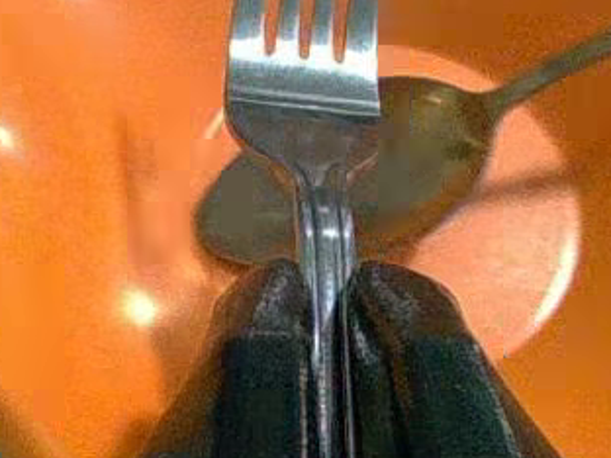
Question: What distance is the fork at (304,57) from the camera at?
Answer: It's roughly 14.1 cm from the lens.

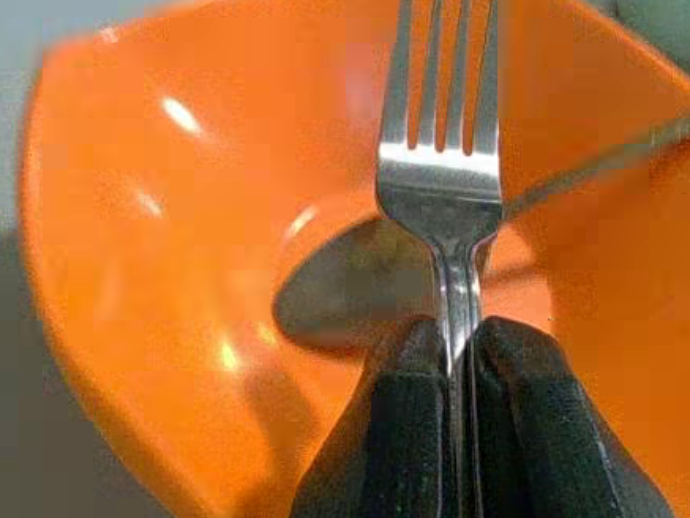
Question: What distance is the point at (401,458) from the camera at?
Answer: It's roughly 6.2 cm from the lens.

